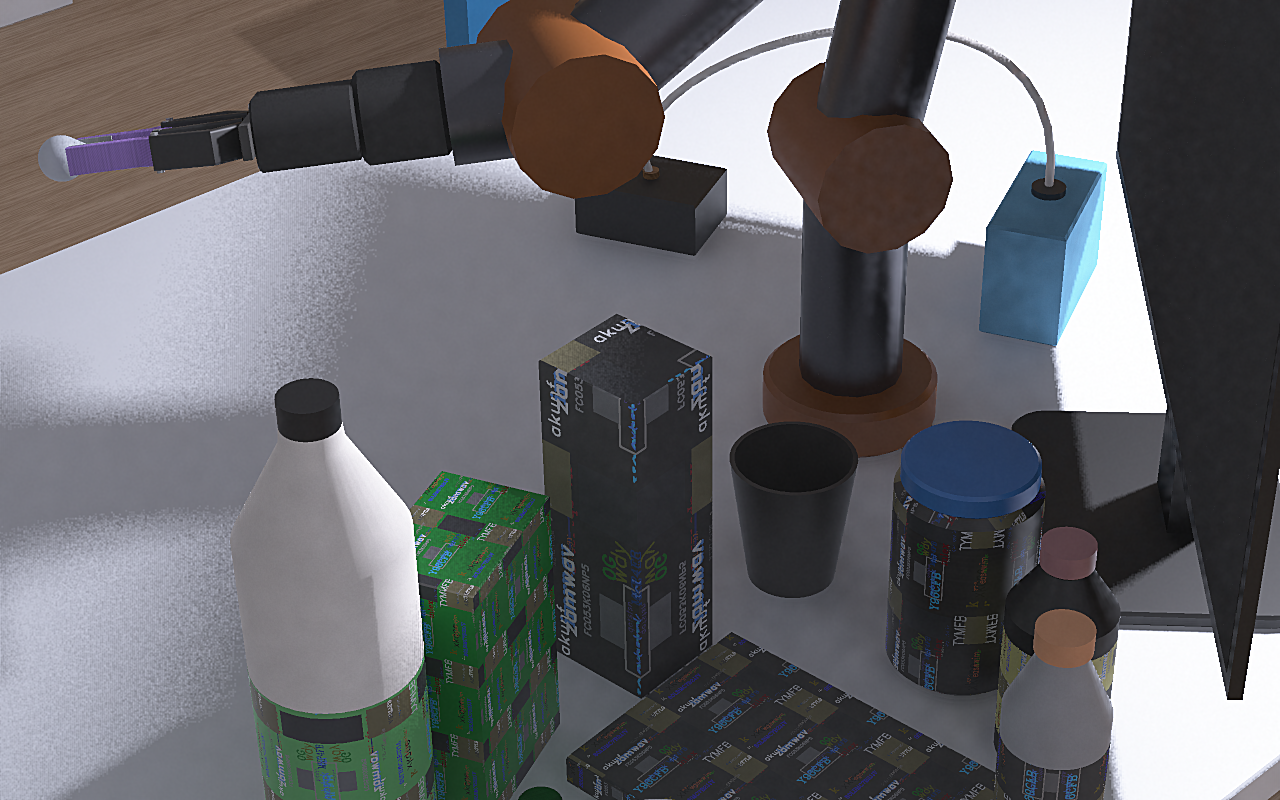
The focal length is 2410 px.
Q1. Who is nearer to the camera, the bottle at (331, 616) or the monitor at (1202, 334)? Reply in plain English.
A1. The bottle is nearer the lens.

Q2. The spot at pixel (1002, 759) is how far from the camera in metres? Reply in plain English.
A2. I'd estimate 1.23 m.

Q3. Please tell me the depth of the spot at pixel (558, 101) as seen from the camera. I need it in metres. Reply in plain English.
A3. Somewhere near 1.35 m.

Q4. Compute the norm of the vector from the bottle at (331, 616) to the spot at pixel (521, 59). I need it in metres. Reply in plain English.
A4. Best guess: 0.38 m.

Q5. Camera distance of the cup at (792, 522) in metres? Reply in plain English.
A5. It's roughly 1.44 m from the lens.

